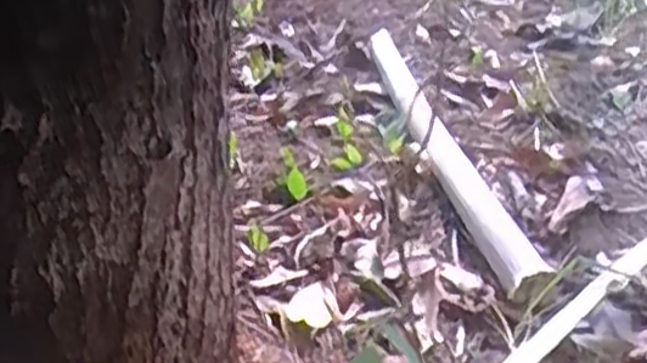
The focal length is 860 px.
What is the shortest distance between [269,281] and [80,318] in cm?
36.0

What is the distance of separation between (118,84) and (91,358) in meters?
0.206

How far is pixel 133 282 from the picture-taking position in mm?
581

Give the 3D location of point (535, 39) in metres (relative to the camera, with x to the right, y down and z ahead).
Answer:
(0.404, -0.272, 1.645)

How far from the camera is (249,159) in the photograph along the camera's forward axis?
1.225m

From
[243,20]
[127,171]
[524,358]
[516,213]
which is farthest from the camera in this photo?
[243,20]

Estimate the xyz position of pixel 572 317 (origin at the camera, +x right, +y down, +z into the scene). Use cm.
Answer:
(22.9, 12.6, 80.0)

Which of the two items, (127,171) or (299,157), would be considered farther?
(299,157)

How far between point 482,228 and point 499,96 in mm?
447

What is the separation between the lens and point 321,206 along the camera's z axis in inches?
42.36

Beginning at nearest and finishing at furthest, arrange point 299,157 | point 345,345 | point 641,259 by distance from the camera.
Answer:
1. point 345,345
2. point 641,259
3. point 299,157

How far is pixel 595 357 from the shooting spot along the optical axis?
0.806 m

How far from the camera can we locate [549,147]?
46.95 inches

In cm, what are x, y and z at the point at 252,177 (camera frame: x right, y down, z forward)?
(-9.8, -0.5, 117.7)

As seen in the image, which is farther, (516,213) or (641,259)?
(516,213)

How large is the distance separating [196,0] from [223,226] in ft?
0.574

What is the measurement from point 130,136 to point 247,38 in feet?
4.186

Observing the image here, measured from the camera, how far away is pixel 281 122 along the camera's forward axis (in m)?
1.337

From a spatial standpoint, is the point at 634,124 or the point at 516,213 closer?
the point at 516,213

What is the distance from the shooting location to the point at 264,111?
57.04 inches

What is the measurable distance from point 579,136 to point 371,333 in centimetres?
53.4

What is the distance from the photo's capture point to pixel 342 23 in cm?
173.4

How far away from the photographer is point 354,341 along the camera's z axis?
842 mm
